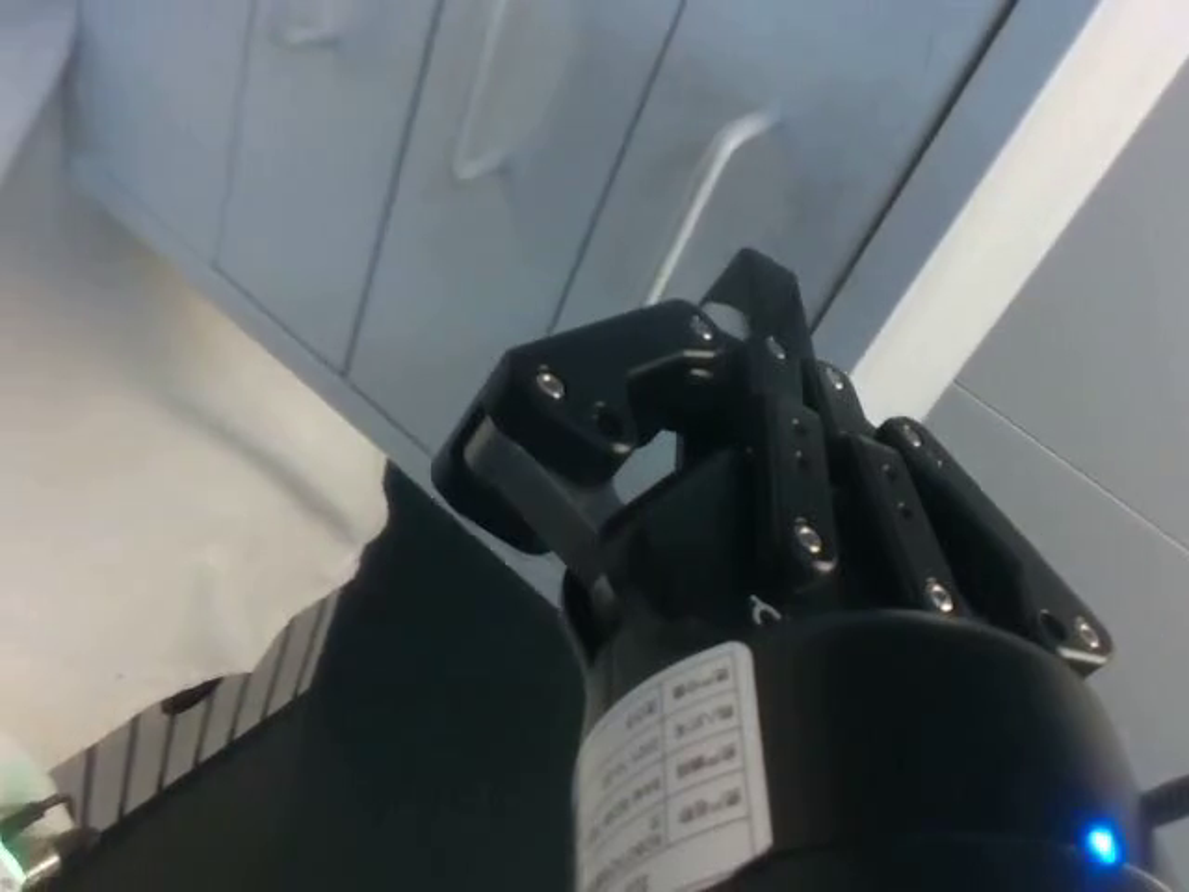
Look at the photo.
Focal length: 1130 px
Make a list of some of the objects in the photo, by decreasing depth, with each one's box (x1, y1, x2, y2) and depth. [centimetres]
- gray cabinet: [960, 69, 1189, 548], 118.7 cm
- gray cabinet: [72, 0, 251, 260], 44.5 cm
- gray cabinet: [217, 0, 435, 368], 39.1 cm
- gray cabinet: [349, 0, 676, 450], 34.4 cm
- gray cabinet: [561, 0, 1005, 327], 29.7 cm

